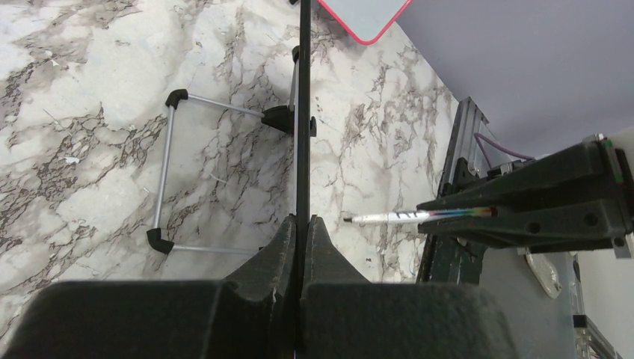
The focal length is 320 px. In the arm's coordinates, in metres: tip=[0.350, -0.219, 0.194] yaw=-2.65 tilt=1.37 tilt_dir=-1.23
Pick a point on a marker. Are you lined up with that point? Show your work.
Marker: at (408, 216)
Where the gripper would land if it went straight down: (190, 278)
Gap right in the image ≈ 0.122 m
Gap up in the image ≈ 0.040 m
Image right, in the arm's axes = (cos(yaw), sin(yaw)) = (cos(-2.65), sin(-2.65)) = (-0.882, -0.472)
Image up, in the arm's axes = (-sin(yaw), cos(yaw)) = (0.472, -0.882)
Move = gap right · image right + gap up · image up = 0.122 · (-0.882, -0.472) + 0.040 · (0.472, -0.882) = (-0.089, -0.093) m
New position = tip + move = (0.350, -0.219) + (-0.089, -0.093) = (0.261, -0.312) m
Distance to move = √((-0.089)² + (-0.093)²) = 0.129 m
Lined up (within 0.02 m)? 0.129 ≥ 0.02, so no
